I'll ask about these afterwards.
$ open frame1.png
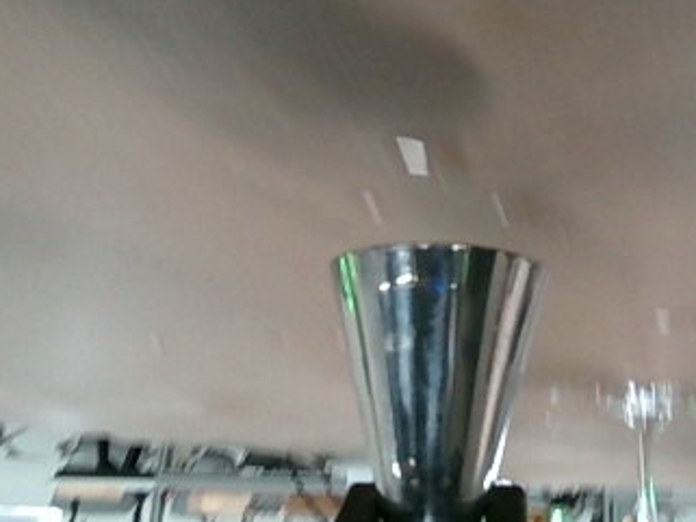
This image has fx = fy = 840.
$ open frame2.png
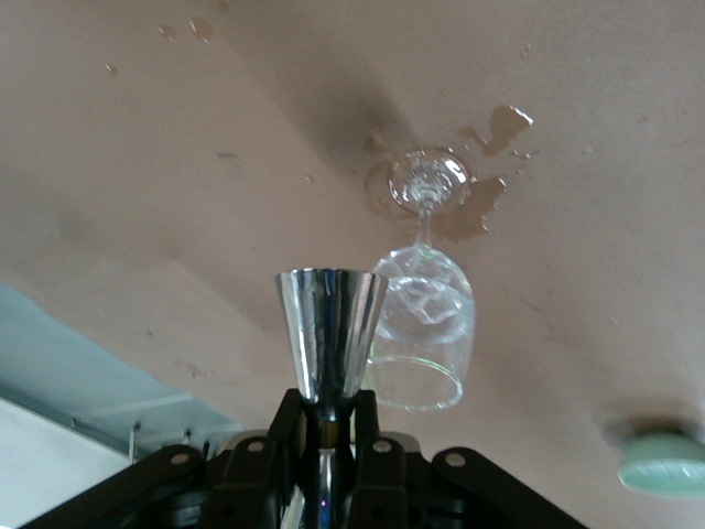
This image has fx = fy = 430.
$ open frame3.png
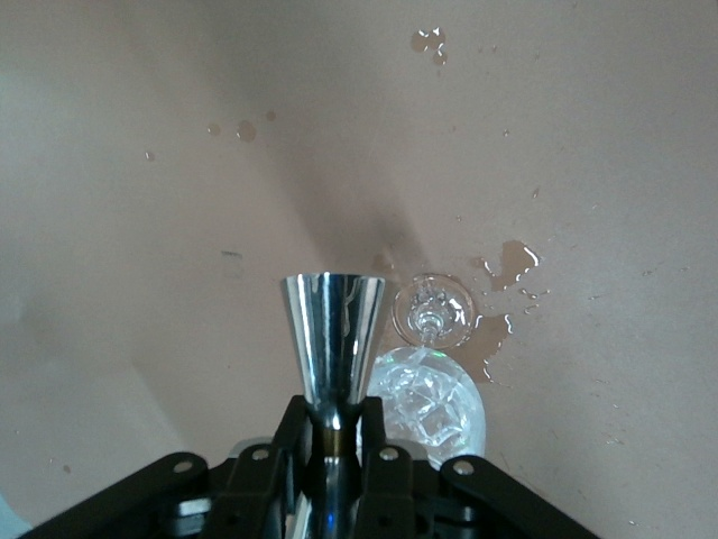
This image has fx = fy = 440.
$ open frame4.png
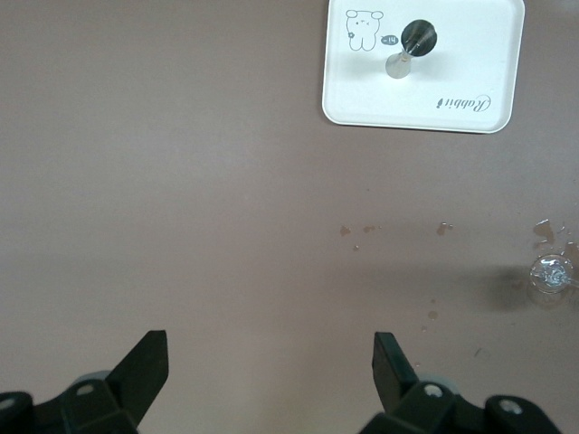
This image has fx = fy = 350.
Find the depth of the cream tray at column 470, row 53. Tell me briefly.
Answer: Depth: 56.5 cm.
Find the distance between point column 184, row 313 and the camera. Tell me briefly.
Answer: About 63.8 cm from the camera.
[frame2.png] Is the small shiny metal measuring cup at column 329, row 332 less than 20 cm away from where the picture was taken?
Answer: Yes
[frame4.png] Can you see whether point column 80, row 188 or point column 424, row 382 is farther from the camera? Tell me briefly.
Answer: Looks like point column 80, row 188.
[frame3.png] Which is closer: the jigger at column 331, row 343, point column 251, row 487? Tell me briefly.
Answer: Point column 251, row 487.
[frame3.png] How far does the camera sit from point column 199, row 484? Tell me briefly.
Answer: The depth is 10.8 cm.
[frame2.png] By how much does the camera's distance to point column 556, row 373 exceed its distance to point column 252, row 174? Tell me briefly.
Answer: Depth difference is 15.4 cm.
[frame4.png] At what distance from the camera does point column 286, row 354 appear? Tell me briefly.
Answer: It's about 64.0 cm away.
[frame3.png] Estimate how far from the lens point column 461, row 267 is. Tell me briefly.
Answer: Depth: 34.6 cm.
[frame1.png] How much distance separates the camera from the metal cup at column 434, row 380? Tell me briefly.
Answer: Estimated at 13.7 cm.
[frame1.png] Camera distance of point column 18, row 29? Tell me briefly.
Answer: Its depth is about 15.0 cm.
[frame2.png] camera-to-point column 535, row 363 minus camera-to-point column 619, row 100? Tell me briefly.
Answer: Roughly 25.1 cm farther from the camera.
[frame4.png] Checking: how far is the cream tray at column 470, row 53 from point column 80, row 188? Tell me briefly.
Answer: About 70.0 cm.
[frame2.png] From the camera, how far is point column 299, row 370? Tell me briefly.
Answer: Maybe 14.9 cm.
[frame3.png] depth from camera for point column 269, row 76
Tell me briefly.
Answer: Close to 32.8 cm.
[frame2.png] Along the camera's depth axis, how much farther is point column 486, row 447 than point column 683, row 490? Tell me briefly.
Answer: 15.3 cm.
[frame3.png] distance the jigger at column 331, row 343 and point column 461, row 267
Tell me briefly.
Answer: Just about 22.4 cm.
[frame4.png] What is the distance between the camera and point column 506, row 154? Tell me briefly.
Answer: The camera is 58.2 cm from point column 506, row 154.
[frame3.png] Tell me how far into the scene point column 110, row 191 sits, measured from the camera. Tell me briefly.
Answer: Roughly 39.5 cm.
